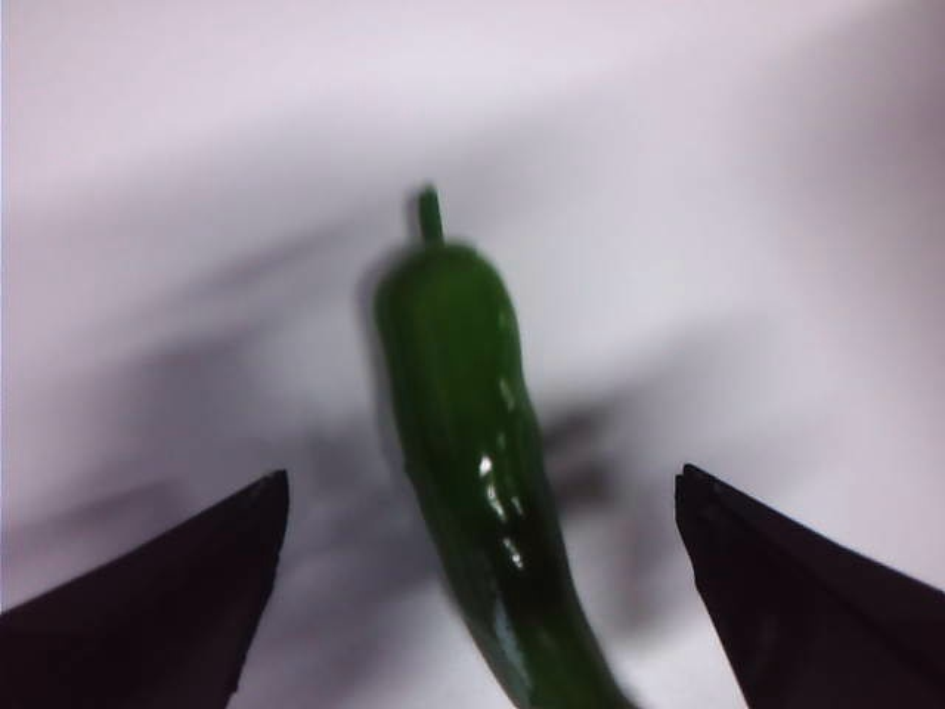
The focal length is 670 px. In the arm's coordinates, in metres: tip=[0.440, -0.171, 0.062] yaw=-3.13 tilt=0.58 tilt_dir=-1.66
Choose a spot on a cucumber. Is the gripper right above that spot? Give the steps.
Cucumber: at (474, 471)
Where the gripper would land: (479, 492)
Gap right in the image ≈ -0.001 m
Gap up in the image ≈ 0.004 m
Image right, in the arm's axes = (cos(yaw), sin(yaw)) = (cos(-3.13), sin(-3.13)) = (-1.000, -0.012)
Image up, in the arm's axes = (-sin(yaw), cos(yaw)) = (0.012, -1.000)
Move = gap right · image right + gap up · image up = -0.001 · (-1.000, -0.012) + 0.004 · (0.012, -1.000) = (0.001, -0.004) m
New position = tip + move = (0.440, -0.171) + (0.001, -0.004) = (0.441, -0.175) m
Length of the move = √(0.001² + (-0.004)²) = 0.004 m
Lined up (within 0.02 m)? 0.004 < 0.02, so yes
